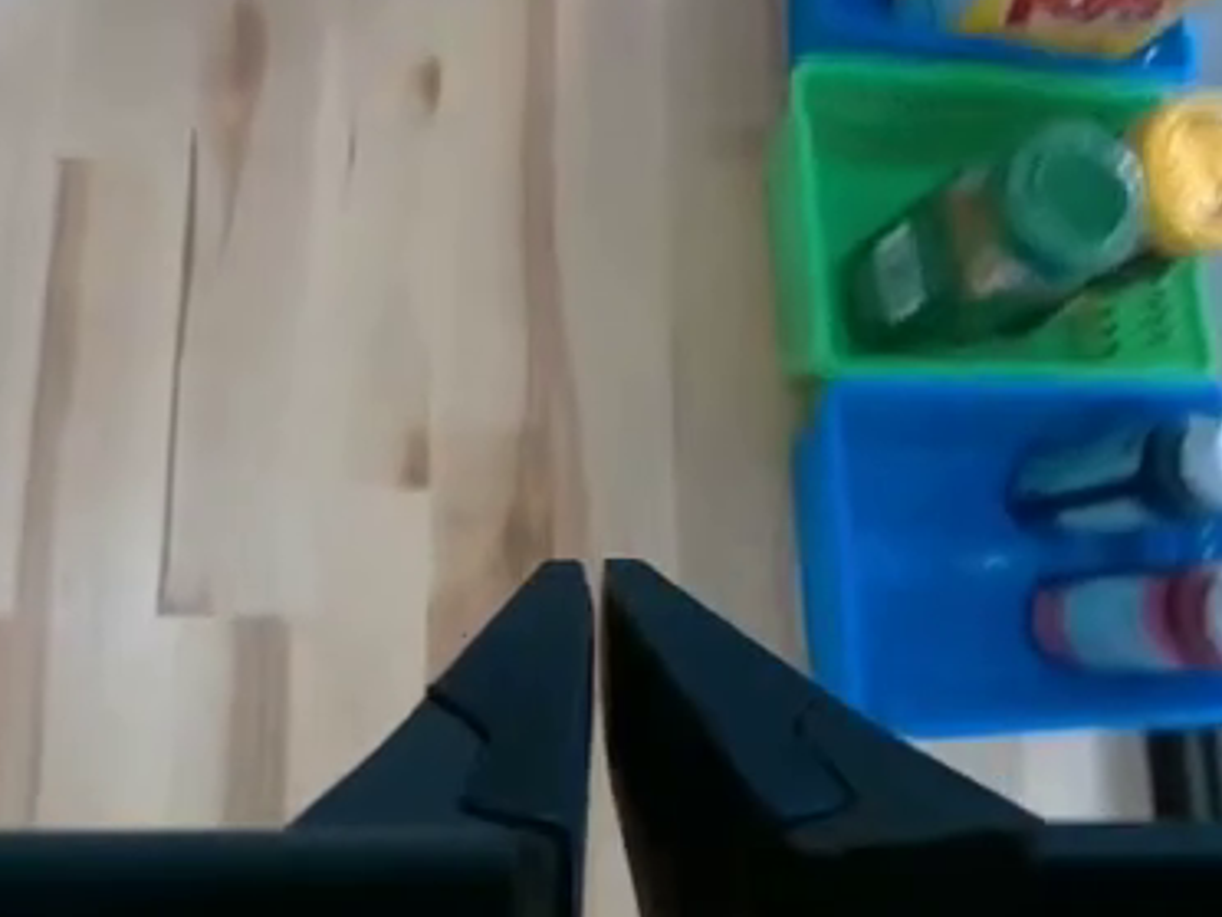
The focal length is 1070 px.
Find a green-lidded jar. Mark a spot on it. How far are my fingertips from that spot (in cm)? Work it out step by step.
Where the fingertips would meet: at (618, 616), depth ~ 10.9 cm
Green-lidded jar: at (960, 277), depth ~ 33.8 cm
Forward = object depth - fingertip depth = 33.8 - 10.9 = 22.9 cm
Right of the fingertips ~ 13.1 cm
Down from the fingertips ~ -6.8 cm
Total distance = sqrt(forward**2 + right**2 + down**2) = sqrt(22.9**2 + 13.1**2 + (-6.8)**2) = 27.2 cm
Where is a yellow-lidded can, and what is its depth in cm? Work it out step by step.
Position in the image: (1200, 142)
Edges: (1200, 92), (1221, 249)
Size in pixels = sqrt((1221 - 1200)**2 + (249 - 92)**2) = 158 px
Real size ~ 4.9 cm
Depth = focal length * real size / size in pixels = 1070 * 4.9 / 158 = 33.2 cm
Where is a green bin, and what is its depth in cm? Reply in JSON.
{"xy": [895, 123], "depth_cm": 39.7}
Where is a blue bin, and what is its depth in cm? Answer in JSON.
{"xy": [924, 566], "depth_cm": 39.8}
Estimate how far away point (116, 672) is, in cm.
33.9
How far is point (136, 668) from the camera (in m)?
0.34
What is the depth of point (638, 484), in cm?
38.4
